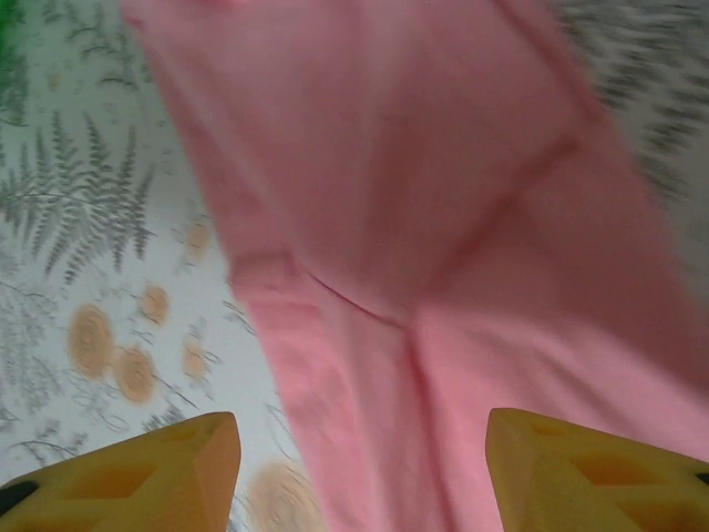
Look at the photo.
- lateral correction for the pink cloth at pixel [443, 222]: 2.8 centimetres right
- forward gap from the jaw tips along the tool axis to the pink cloth at pixel [443, 222]: 6.7 centimetres
- gripper-frame up/down to the pink cloth at pixel [443, 222]: 2.4 centimetres up
